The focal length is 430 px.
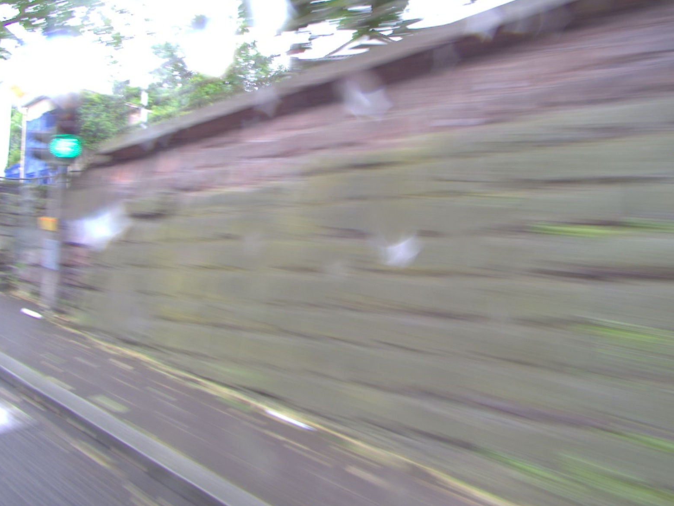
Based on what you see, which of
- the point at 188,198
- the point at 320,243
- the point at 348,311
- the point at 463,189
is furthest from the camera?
the point at 188,198

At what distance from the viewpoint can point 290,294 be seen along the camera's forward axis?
389 centimetres

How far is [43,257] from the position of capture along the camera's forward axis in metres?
7.44

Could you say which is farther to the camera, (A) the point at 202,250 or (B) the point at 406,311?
(A) the point at 202,250

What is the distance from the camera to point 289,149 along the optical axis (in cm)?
432

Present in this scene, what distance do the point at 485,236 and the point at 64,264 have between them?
6.63m

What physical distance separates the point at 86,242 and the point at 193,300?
3.06m

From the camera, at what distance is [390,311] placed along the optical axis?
3.29 metres

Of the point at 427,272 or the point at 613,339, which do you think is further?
the point at 427,272

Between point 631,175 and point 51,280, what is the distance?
291 inches

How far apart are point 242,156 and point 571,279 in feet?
11.4

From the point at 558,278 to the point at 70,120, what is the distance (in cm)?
715

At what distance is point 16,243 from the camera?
26.2 feet

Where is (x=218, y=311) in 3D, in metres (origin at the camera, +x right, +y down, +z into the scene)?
(-1.20, 0.57, 4.34)

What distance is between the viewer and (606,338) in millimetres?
2486

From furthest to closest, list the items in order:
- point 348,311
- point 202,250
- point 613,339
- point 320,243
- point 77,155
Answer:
1. point 77,155
2. point 202,250
3. point 320,243
4. point 348,311
5. point 613,339

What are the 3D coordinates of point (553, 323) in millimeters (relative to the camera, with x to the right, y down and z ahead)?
(1379, 427, 2657)

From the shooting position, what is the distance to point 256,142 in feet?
15.4

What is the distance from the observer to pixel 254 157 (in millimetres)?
4668

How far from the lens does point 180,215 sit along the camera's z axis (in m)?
5.08

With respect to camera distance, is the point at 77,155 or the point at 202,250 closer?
the point at 202,250

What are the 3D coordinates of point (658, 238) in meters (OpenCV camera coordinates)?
(1.90, -0.08, 2.46)

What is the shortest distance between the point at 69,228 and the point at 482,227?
262 inches
